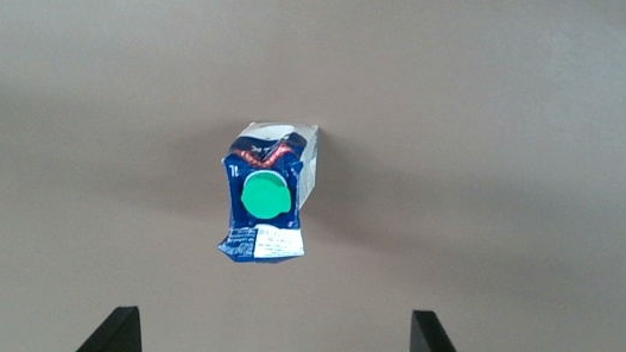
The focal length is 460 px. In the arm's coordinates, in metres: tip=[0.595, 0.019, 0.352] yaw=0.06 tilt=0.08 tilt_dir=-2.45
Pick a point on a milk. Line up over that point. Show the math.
Milk: pixel (266, 194)
Going straight down, the gripper lands at: (316, 161)
Gap right in the image ≈ -0.028 m
Gap up in the image ≈ 0.008 m (measured parallel to the ground, though from here the point appears below the landing spot)
Image right, in the arm's axes = (cos(yaw), sin(yaw)) = (cos(0.06), sin(0.06)) = (0.998, 0.060)
Image up, in the arm's axes = (-sin(yaw), cos(yaw)) = (-0.060, 0.998)
Move = gap right · image right + gap up · image up = -0.028 · (0.998, 0.060) + 0.008 · (-0.060, 0.998) = (-0.028, 0.006) m
New position = tip + move = (0.595, 0.019) + (-0.028, 0.006) = (0.567, 0.025) m
Distance to move = √((-0.028)² + 0.006²) = 0.029 m
Lined up before moving (within 0.02 m)? 0.029 ≥ 0.02, so no
